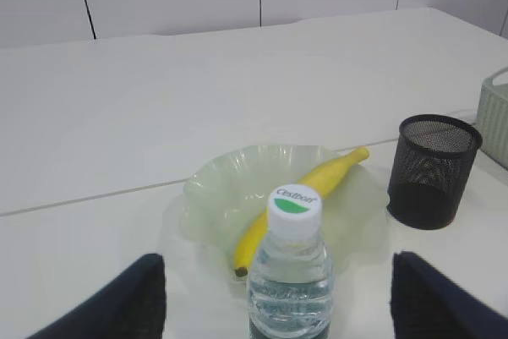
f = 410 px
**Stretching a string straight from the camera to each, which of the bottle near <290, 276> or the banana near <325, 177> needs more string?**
The banana.

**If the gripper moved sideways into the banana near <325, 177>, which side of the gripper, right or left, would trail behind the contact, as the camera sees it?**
Left.

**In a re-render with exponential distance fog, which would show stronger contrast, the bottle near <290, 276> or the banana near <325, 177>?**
The bottle.

